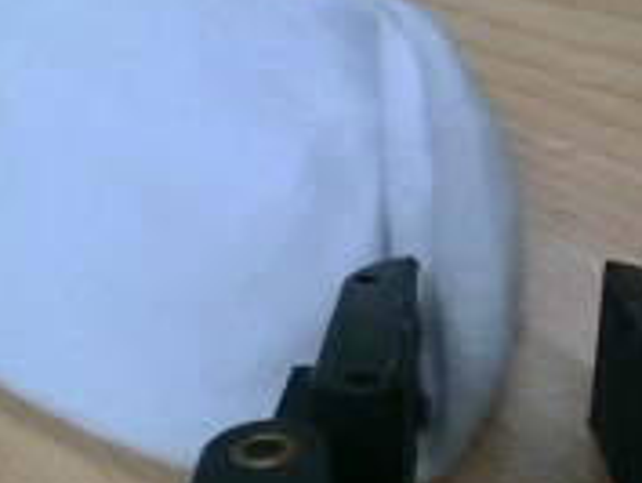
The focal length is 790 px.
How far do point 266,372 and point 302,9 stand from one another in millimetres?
70

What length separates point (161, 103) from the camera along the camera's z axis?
0.14m

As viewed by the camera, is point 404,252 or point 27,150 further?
point 27,150

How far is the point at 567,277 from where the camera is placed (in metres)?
0.12

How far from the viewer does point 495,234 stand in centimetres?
10.5

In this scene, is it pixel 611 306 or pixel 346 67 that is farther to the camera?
pixel 346 67

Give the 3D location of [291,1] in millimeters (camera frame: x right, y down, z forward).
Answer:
(-4, -42, 145)

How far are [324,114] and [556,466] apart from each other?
6.5cm

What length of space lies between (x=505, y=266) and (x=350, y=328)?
0.108ft

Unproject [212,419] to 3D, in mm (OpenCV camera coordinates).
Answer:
(-13, 23, 102)

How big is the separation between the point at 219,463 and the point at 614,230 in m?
0.08

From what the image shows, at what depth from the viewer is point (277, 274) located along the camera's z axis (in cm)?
11.1

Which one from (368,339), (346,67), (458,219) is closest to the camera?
(368,339)

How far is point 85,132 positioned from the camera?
0.448 ft

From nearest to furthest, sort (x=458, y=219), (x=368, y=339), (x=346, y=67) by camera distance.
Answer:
(x=368, y=339)
(x=458, y=219)
(x=346, y=67)

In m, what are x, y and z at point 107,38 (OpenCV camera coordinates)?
(-0.037, -0.035, 0.149)

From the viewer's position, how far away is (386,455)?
7.0 centimetres

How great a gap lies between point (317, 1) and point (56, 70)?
46mm

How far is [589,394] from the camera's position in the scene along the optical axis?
108 millimetres

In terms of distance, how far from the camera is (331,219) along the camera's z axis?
11.5 cm

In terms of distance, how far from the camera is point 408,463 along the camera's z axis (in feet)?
0.25

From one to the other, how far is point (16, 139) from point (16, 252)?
0.92 inches

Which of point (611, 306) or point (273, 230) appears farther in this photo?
point (273, 230)
